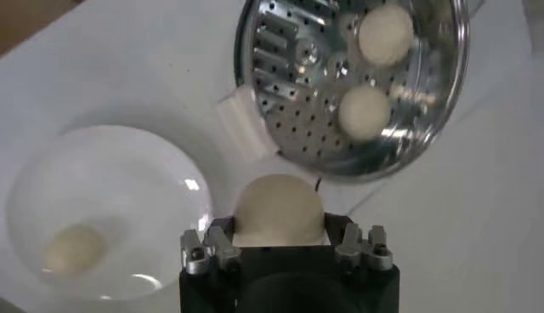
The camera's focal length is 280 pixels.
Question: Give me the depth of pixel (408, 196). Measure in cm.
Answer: 65.8cm

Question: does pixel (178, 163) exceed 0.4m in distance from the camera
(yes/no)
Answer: Yes

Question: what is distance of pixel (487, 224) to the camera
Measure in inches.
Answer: 29.6in

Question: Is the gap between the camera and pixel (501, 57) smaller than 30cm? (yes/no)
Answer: No

